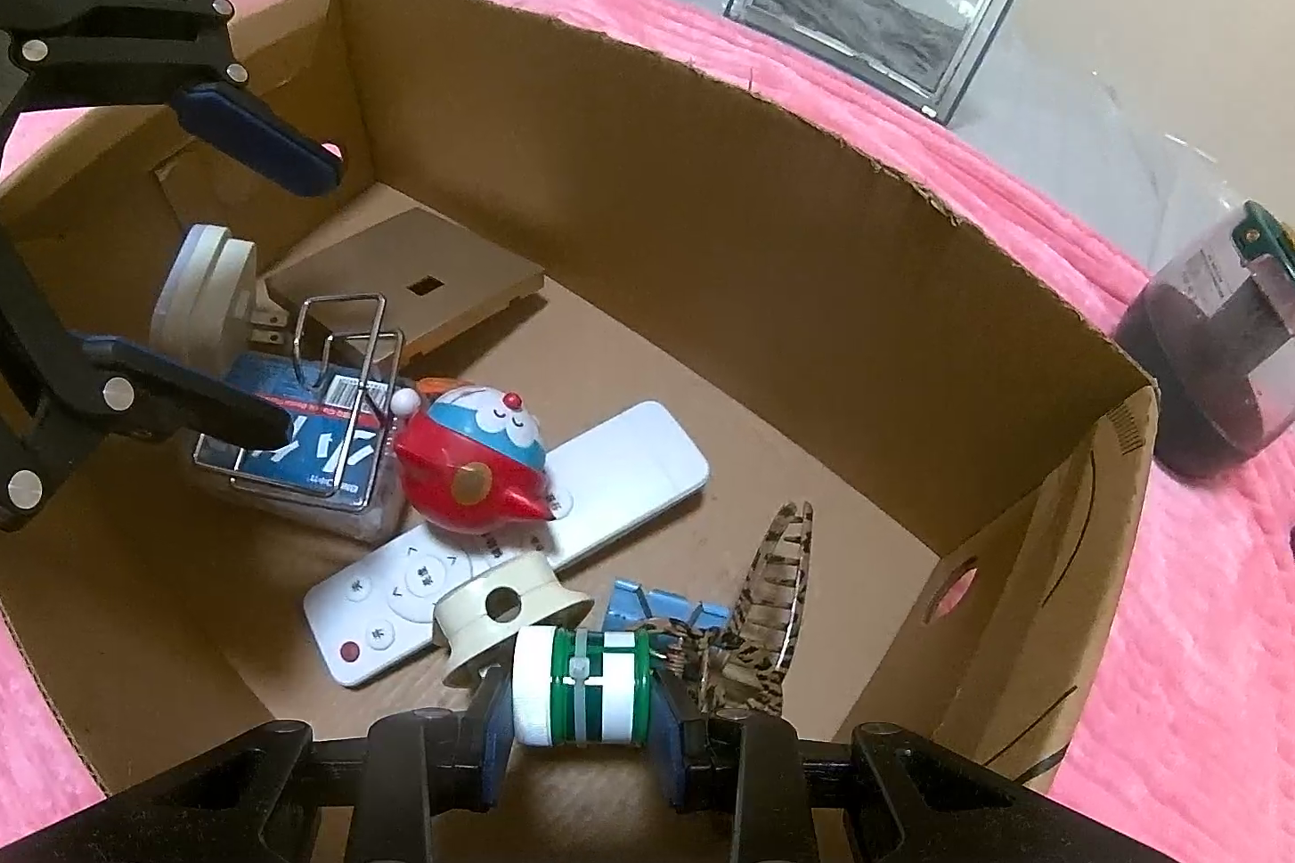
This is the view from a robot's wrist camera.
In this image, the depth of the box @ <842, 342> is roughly 19.5 centimetres.
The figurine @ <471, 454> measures 4.2 centimetres across.
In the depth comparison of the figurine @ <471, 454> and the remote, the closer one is the figurine.
